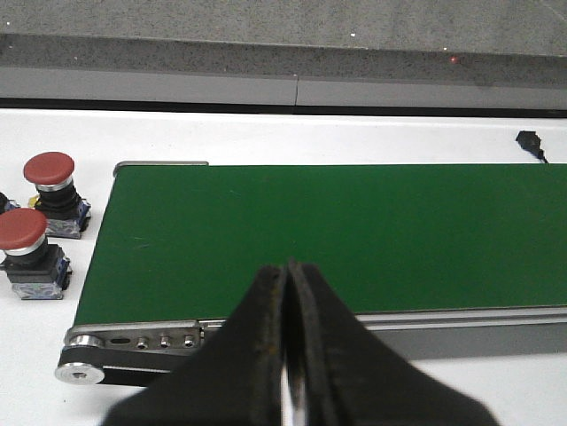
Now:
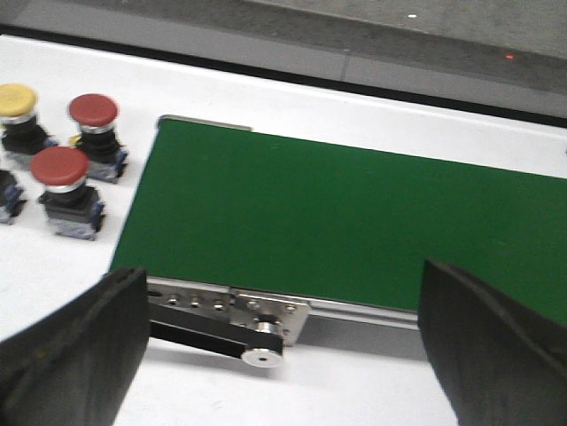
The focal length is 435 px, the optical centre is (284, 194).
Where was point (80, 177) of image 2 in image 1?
[39, 236]
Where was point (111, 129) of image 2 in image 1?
[69, 184]
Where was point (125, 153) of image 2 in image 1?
[87, 206]
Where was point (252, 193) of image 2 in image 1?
[214, 226]
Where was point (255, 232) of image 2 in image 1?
[220, 263]
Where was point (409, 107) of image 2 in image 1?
[364, 120]
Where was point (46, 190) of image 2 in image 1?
[7, 255]
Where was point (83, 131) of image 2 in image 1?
[40, 191]
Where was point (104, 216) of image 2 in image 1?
[70, 272]
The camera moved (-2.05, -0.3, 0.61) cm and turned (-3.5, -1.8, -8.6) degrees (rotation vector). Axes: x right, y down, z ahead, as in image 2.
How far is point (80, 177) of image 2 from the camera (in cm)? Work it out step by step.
Match in image 1: (39, 236)
Lens distortion: small
Without the rotation = (39, 236) rotated by (3.5, 1.8, 8.6) degrees = (56, 174)
Parallax in x = 56 − 80 = -24 px
Pixels from centre = 56 − 284 = -228 px
Depth = (focal length × move right − pixels from centre × move ahead) ÷ parallax = (435 × (-2.05) − (-228) × 0.61) ÷ (-24) = (-891.75 − (-139.08)) ÷ (-24) = -752.67 ÷ (-24) = 31.4 cm
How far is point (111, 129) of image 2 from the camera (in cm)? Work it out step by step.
Match in image 1: (69, 184)
Lens distortion: small
Without the rotation = (69, 184) rotated by (3.5, 1.8, 8.6) degrees = (90, 127)
Parallax in x = 90 − 111 = -21 px
Pixels from centre = 90 − 284 = -194 px
Depth = (focal length × move right − pixels from centre × move ahead) ÷ parallax = (435 × (-2.05) − (-194) × 0.61) ÷ (-21) = (-891.75 − (-118.34)) ÷ (-21) = -773.41 ÷ (-21) = 36.8 cm
